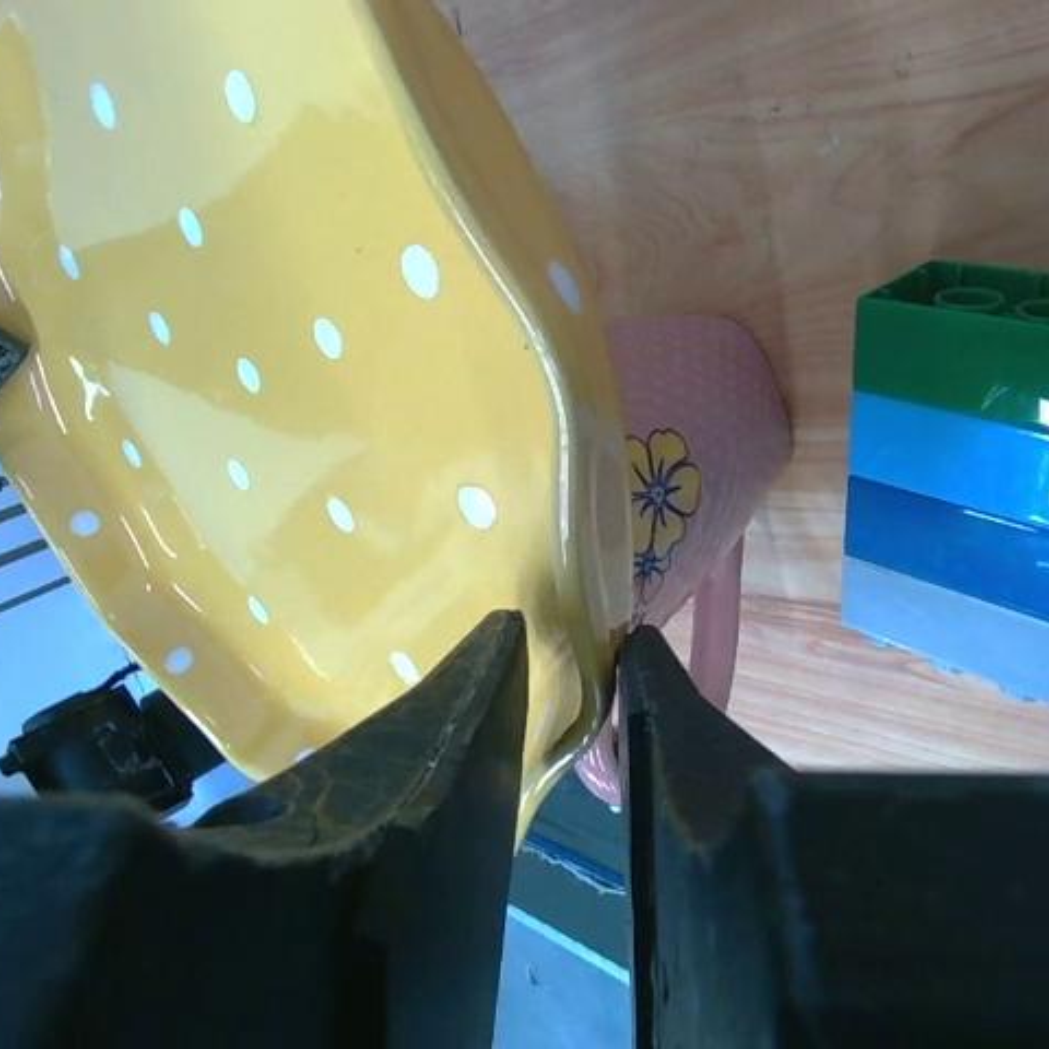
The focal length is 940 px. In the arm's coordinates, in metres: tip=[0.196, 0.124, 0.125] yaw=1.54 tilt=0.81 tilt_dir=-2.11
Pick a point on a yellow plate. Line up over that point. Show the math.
Yellow plate: at (217, 191)
Where the gripper would land: (566, 632)
Error right in the image ≈ -0.077 m
Error up in the image ≈ 0.060 m
Image right, in the arm's axes = (cos(yaw), sin(yaw)) = (cos(1.54), sin(1.54)) = (0.031, 1.000)
Image up, in the arm's axes = (-sin(yaw), cos(yaw)) = (-1.000, 0.031)
Move = error right × image right + error up × image up = -0.077 × (0.031, 1.000) + 0.060 × (-1.000, 0.031) = (-0.062, -0.075) m
Target = tip + move = (0.196, 0.124) + (-0.062, -0.075) = (0.134, 0.049) m
Length of the move = √((-0.062)² + (-0.075)²) = 0.097 m
Lined up already (within 0.02 m)? 0.097 ≥ 0.02, so no
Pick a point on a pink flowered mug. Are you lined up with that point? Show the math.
Pink flowered mug: at (700, 394)
Where the gripper would land: (566, 632)
Error right in the image ≈ -0.028 m (measured in the arm's xy plane; from this camera angle, the point appears right of the landing spot)
Error up in the image ≈ 0.011 m
Image right, in the arm's axes = (cos(yaw), sin(yaw)) = (cos(1.54), sin(1.54)) = (0.031, 1.000)
Image up, in the arm's axes = (-sin(yaw), cos(yaw)) = (-1.000, 0.031)
Move = error right × image right + error up × image up = -0.028 × (0.031, 1.000) + 0.011 × (-1.000, 0.031) = (-0.012, -0.028) m
Target = tip + move = (0.196, 0.124) + (-0.012, -0.028) = (0.184, 0.096) m
Length of the move = √((-0.012)² + (-0.028)²) = 0.030 m
Lined up (within 0.02 m)? 0.030 ≥ 0.02, so no
